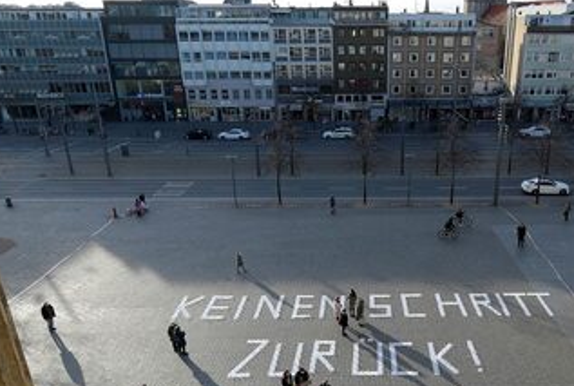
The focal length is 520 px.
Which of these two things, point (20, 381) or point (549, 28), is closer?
point (20, 381)

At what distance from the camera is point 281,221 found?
28.9m

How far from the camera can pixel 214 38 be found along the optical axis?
5915 cm

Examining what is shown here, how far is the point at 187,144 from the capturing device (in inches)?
2022

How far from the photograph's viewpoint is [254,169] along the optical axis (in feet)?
134

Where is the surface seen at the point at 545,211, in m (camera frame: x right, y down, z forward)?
(15.19, 1.05, 28.39)

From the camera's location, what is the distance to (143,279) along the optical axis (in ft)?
74.5

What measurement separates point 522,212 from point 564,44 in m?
37.7

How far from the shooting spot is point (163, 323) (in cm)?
1905

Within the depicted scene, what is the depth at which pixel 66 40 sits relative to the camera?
63024 mm

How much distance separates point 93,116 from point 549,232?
53405 millimetres

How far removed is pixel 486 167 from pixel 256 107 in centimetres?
3031

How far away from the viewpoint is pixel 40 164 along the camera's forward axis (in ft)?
150

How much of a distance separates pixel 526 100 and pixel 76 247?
168 feet

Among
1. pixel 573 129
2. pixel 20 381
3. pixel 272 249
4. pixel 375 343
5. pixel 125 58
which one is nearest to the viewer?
pixel 20 381

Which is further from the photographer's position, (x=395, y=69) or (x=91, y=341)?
(x=395, y=69)

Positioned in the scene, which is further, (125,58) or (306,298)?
(125,58)

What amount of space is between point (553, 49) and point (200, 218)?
47.4m

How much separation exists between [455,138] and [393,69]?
84.0 ft

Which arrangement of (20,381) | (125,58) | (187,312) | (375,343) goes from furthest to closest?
(125,58) → (187,312) → (375,343) → (20,381)

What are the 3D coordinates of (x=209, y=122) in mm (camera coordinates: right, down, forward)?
(-8463, -8118, 61784)

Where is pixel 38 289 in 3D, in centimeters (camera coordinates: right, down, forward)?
(-974, 386, 2275)

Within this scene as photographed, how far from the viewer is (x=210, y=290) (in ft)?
69.5
